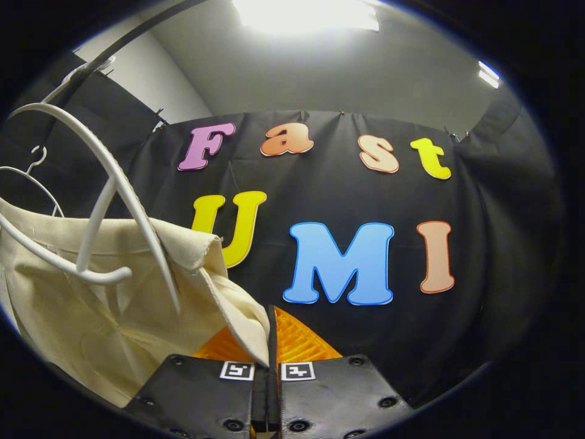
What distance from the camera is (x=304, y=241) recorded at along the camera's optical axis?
2.035 ft

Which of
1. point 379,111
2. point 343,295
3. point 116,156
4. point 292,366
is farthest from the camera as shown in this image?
point 379,111

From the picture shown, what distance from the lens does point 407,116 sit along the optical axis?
6.118 ft

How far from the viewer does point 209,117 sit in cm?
92.7

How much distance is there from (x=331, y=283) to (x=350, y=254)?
118 millimetres

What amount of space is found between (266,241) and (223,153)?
20.20 inches

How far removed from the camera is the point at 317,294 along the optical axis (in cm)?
54.5

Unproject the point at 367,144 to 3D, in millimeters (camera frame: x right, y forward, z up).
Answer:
(340, 768, 372)

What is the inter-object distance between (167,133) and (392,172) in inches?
48.34

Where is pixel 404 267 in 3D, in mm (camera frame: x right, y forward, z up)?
(372, 546, -171)

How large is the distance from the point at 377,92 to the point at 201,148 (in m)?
2.07

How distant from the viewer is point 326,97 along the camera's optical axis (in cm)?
185.9

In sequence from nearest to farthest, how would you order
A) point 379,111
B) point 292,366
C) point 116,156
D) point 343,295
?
point 292,366 → point 343,295 → point 116,156 → point 379,111

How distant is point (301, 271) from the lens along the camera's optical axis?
0.58 meters

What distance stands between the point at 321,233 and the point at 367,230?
0.506 ft

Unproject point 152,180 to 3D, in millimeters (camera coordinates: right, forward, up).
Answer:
(-690, 771, 231)

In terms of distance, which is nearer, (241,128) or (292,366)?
(292,366)

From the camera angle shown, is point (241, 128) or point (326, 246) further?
point (241, 128)

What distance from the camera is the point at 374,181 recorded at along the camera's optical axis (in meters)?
0.69

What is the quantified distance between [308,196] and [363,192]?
203mm

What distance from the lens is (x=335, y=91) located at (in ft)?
5.69

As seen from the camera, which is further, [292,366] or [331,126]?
[331,126]

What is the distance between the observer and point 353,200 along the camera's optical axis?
662 mm
